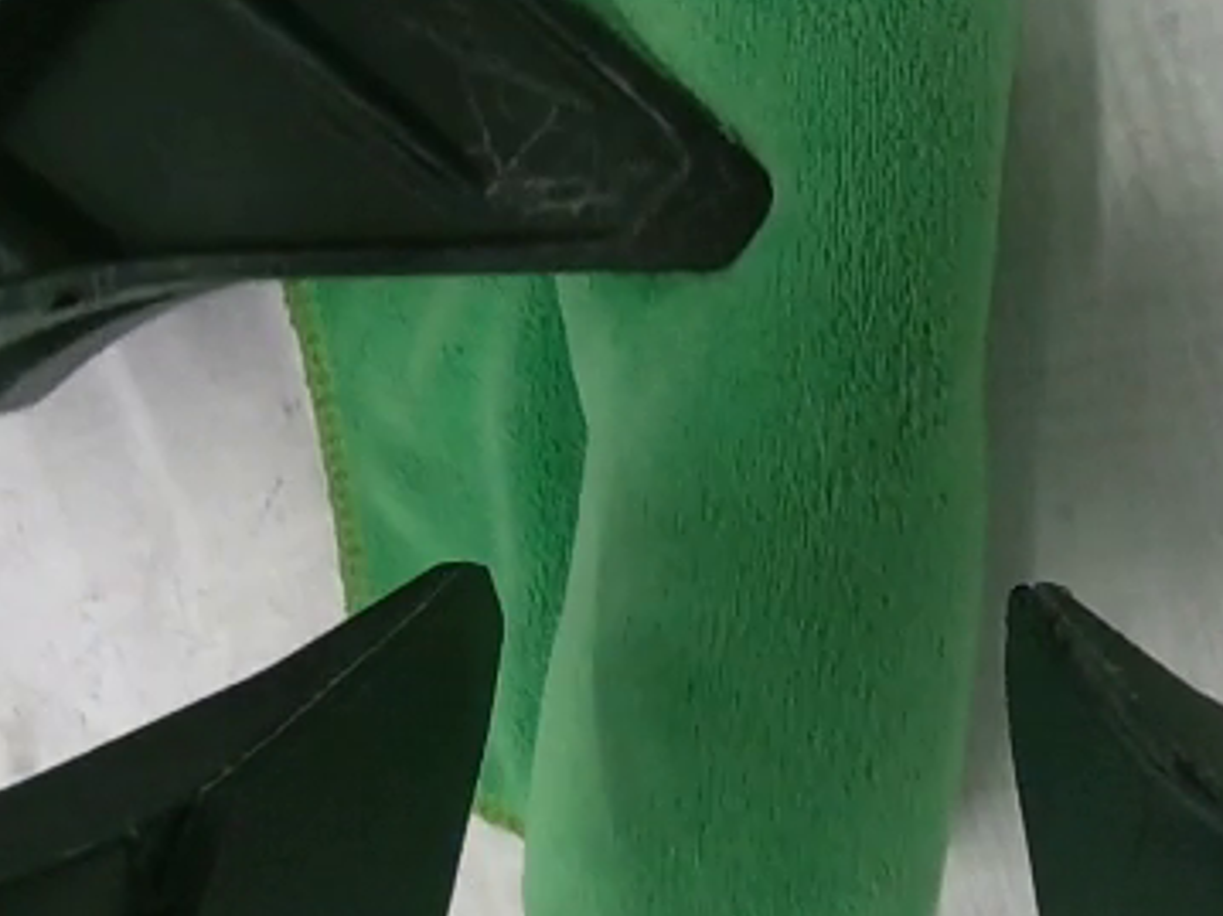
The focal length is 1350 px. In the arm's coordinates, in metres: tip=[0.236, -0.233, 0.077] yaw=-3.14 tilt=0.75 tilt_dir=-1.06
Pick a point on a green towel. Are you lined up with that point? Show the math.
Green towel: pixel (723, 761)
Going straight down, the gripper lands at: (812, 561)
Error right in the picture ≈ -0.009 m
Error up in the picture ≈ -0.026 m
Picture right, in the arm's axes = (cos(yaw), sin(yaw)) = (cos(-3.14), sin(-3.14)) = (-1.000, -0.002)
Picture up, in the arm's axes = (-sin(yaw), cos(yaw)) = (0.002, -1.000)
Move = error right * picture right + error up * picture up = -0.009 * (-1.000, -0.002) + (-0.026) * (0.002, -1.000) = (0.009, 0.026) m
New position = tip + move = (0.236, -0.233) + (0.009, 0.026) = (0.245, -0.207) m
Distance to move = sqrt(0.009^2 + 0.026^2) = 0.028 m
Lined up (within 0.02 m)? 0.028 >= 0.02, so no
